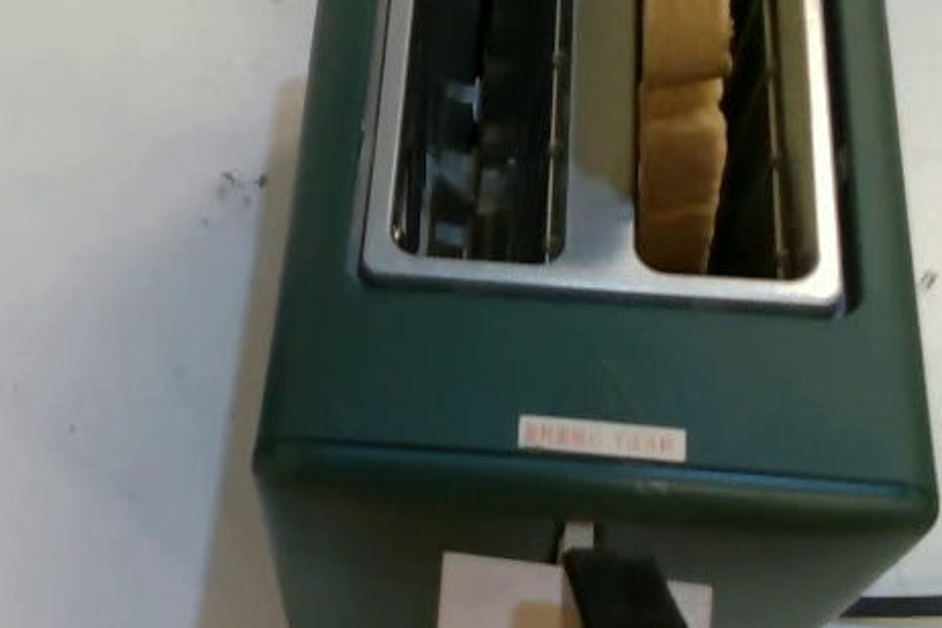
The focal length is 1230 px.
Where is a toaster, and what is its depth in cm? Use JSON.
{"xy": [492, 378], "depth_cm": 22.8}
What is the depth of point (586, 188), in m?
0.244
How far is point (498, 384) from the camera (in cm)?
22.7
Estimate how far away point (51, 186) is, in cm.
42.9
